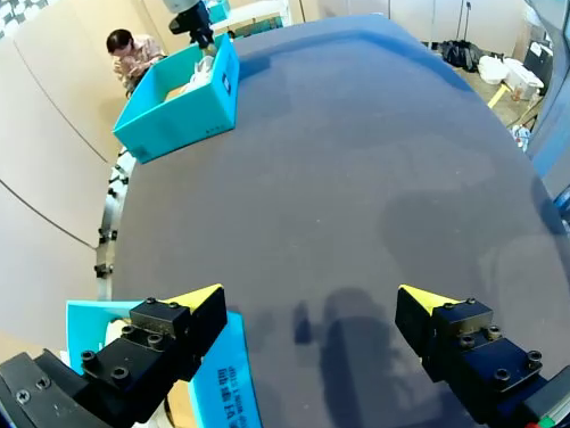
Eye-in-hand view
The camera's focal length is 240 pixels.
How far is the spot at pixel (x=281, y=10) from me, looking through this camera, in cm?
128.4
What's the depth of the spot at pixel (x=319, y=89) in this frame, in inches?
21.3
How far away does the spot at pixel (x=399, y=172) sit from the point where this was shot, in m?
0.384
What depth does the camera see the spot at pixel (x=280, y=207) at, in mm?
412
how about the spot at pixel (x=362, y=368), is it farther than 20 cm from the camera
Yes.
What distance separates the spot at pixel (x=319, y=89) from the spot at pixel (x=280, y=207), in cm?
33.9
